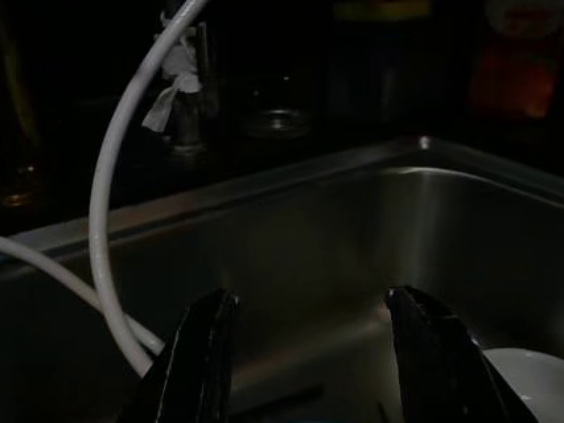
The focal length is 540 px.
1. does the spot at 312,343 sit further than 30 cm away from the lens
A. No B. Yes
B
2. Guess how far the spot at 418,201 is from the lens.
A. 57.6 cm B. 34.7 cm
A
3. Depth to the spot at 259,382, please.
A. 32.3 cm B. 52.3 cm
B
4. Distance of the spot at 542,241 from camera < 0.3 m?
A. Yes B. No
B
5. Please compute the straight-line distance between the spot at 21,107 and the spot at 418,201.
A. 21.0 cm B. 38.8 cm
B
